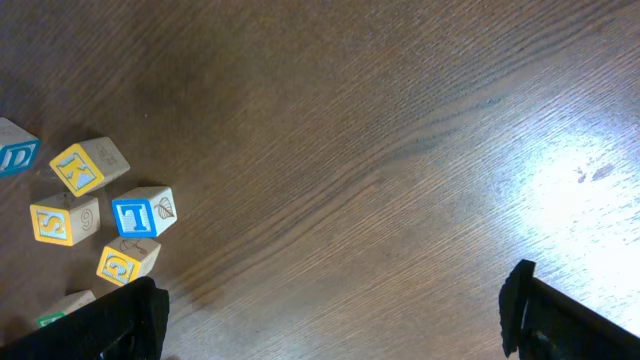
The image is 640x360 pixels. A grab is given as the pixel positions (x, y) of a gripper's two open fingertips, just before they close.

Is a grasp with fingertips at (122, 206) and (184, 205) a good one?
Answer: Yes

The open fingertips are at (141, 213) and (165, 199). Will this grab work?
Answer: No

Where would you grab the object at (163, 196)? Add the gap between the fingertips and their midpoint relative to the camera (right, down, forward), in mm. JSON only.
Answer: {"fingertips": [[107, 205], [199, 207]], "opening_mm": 77, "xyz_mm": [-130, 22, 256]}

